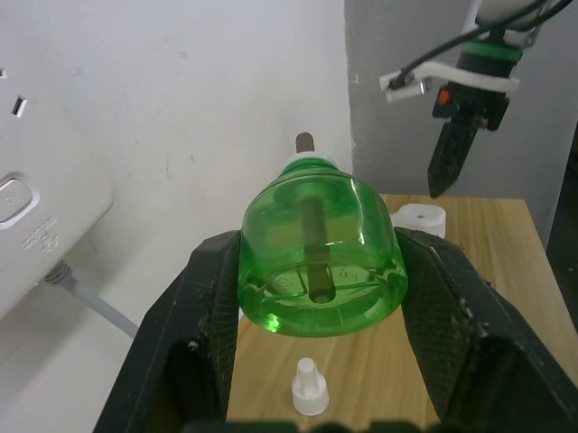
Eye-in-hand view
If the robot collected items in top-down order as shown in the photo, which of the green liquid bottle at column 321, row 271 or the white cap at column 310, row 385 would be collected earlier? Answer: The green liquid bottle
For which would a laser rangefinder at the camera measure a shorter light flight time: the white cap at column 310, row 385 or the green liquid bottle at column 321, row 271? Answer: The green liquid bottle
